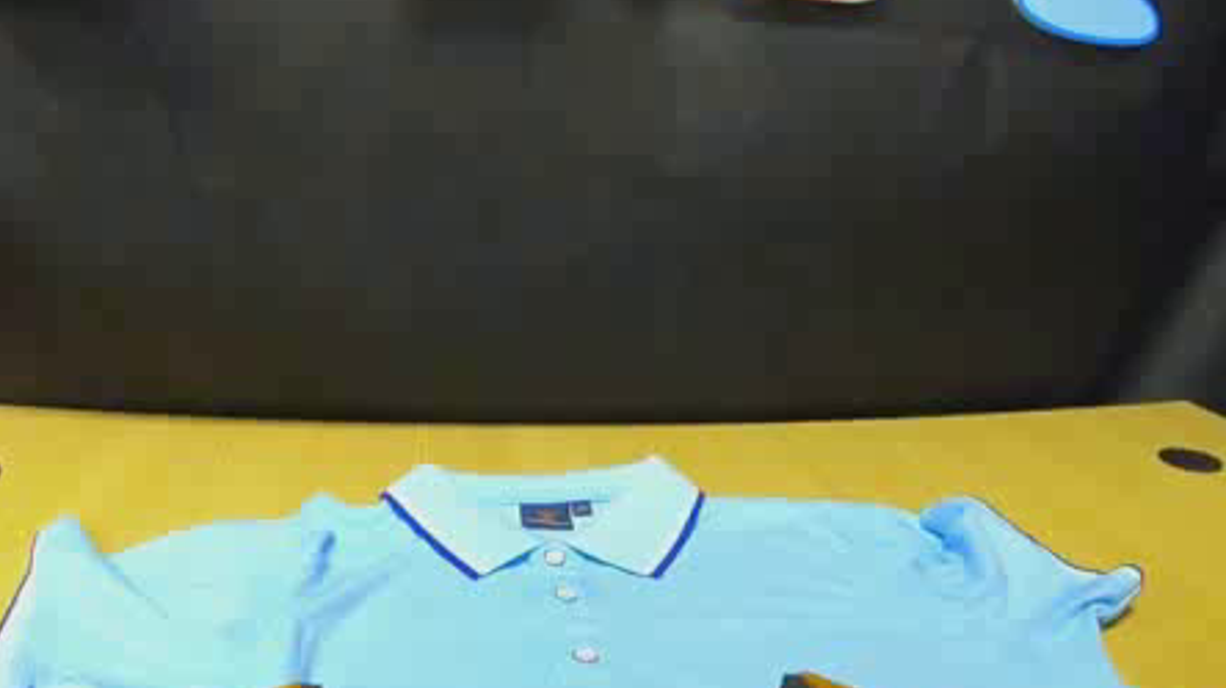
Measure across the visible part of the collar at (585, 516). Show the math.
True size ≈ 14.9 cm
Edge pixels: (399, 516), (697, 516)
Size in pixels = 697 − 399 = 298 px
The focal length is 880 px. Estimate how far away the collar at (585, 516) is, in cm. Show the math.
Depth = focal length × true size ÷ size in pixels = 880 × 14.9 ÷ 298 = 44.0 cm
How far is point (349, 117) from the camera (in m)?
0.524
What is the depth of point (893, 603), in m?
0.354
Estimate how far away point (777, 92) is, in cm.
55.6
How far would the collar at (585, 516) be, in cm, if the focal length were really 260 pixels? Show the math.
Depth = focal length × true size ÷ size in pixels = 260 × 14.9 ÷ 298 = 13.0 cm
